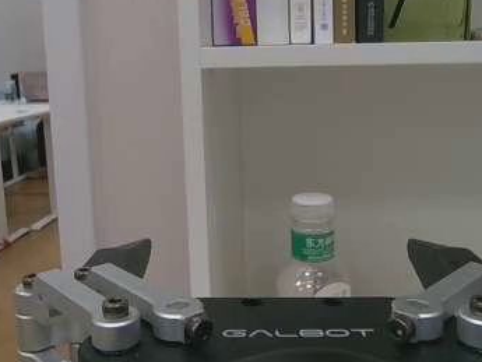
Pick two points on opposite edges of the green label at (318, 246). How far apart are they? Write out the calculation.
Physical span ≈ 3.8 cm
Edges: (292, 246), (333, 246)
Span in the image = 333 - 292 = 41 px
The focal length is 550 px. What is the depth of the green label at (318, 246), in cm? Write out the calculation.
Distance = focal length × physical span / span in the image = 550 × 3.8 / 41 = 51.0 cm
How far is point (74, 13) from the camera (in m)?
0.72
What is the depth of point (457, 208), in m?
0.70
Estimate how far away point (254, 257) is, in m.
0.74
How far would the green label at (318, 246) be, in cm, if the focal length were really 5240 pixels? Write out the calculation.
Distance = focal length × physical span / span in the image = 5240 × 3.8 / 41 = 485.7 cm
